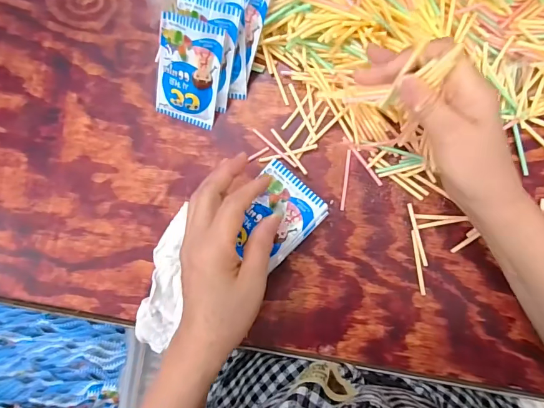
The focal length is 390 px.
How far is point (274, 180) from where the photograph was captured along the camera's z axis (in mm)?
378

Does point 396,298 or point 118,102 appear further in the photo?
point 118,102

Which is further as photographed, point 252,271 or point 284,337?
point 284,337

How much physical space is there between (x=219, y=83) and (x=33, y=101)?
0.227 metres

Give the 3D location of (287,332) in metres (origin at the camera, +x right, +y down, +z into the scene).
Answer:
(0.017, 0.131, 0.401)

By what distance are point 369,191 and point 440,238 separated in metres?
0.083

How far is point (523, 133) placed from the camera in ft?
1.182

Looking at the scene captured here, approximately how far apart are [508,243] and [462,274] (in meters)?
0.108

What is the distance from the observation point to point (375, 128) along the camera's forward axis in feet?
1.235

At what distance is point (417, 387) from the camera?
0.364 metres

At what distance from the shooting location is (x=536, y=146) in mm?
359

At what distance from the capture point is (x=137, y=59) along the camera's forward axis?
427mm

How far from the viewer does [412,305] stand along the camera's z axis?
14.78 inches

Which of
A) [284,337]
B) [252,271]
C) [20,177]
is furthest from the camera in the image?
[20,177]

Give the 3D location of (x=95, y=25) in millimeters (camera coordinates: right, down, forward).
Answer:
(-198, -202, 434)

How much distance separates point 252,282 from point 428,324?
0.190 metres

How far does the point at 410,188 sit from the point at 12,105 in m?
0.450

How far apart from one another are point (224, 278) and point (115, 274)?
0.193 metres

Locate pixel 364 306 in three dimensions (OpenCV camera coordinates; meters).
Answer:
(0.092, 0.101, 0.383)

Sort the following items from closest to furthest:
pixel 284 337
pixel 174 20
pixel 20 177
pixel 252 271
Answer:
pixel 252 271
pixel 174 20
pixel 284 337
pixel 20 177

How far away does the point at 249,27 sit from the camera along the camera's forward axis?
370 mm

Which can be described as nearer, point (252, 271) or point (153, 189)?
point (252, 271)

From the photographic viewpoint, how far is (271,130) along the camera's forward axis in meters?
0.396
